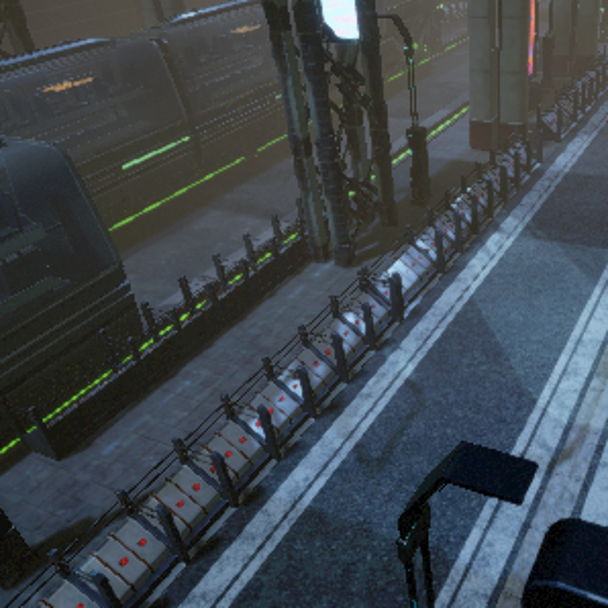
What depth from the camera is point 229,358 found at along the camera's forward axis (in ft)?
51.0

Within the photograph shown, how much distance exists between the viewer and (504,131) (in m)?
23.3

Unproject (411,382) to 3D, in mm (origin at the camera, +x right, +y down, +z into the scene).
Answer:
(2294, 1673, 13594)

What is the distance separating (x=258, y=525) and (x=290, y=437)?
203 cm

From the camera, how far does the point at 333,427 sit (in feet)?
42.3

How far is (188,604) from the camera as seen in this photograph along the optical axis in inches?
402

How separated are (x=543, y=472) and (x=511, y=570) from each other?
213cm

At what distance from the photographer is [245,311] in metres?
17.2

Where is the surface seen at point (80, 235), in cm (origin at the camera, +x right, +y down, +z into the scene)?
(-465, -145, 1552)

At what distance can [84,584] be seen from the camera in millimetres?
10136

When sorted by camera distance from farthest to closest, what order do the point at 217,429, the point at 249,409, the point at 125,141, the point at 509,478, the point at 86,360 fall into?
the point at 125,141
the point at 86,360
the point at 217,429
the point at 249,409
the point at 509,478

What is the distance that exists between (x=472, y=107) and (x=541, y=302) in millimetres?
11092

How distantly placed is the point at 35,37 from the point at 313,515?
36644mm

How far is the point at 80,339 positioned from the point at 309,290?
5511mm

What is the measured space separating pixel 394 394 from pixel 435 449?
1.83 meters

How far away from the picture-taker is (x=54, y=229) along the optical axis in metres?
14.7

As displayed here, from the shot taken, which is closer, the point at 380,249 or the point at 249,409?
the point at 249,409

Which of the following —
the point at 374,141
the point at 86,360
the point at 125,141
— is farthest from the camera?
the point at 125,141

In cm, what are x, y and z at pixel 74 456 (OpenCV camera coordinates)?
(-426, 296, 1366)

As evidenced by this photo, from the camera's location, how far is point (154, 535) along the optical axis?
35.7 ft

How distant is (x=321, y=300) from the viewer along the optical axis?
17.0 meters

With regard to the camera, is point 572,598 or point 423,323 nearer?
point 572,598

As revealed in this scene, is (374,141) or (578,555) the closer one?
(578,555)
